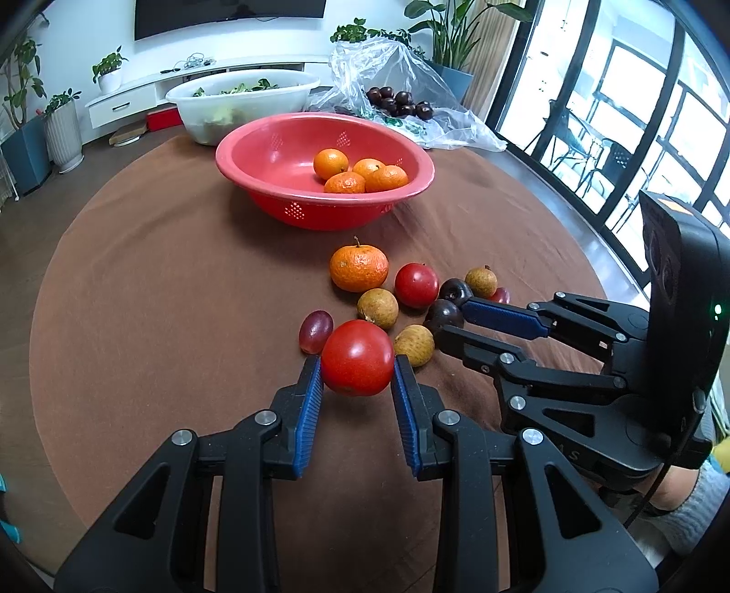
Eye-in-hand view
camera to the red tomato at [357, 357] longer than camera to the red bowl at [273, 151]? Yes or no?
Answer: no
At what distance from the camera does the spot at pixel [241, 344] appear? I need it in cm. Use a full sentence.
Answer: The estimated depth of the spot at pixel [241, 344] from the camera is 16.3 cm.
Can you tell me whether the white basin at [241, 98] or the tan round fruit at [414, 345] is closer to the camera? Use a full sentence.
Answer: Checking the white basin at [241, 98] against the tan round fruit at [414, 345], the one with less depth is the tan round fruit.
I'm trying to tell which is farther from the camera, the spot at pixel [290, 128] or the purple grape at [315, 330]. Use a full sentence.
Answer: As for the spot at pixel [290, 128] and the purple grape at [315, 330], the farther away is the spot at pixel [290, 128].
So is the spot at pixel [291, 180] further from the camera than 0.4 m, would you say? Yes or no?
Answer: no
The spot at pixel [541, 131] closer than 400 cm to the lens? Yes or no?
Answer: yes
